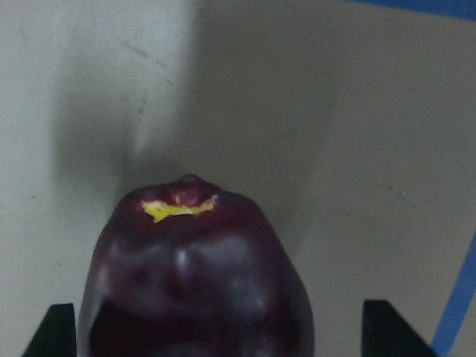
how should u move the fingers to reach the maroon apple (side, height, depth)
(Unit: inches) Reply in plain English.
Looks like 0.3 inches left, 0.4 inches up and 0.6 inches back.
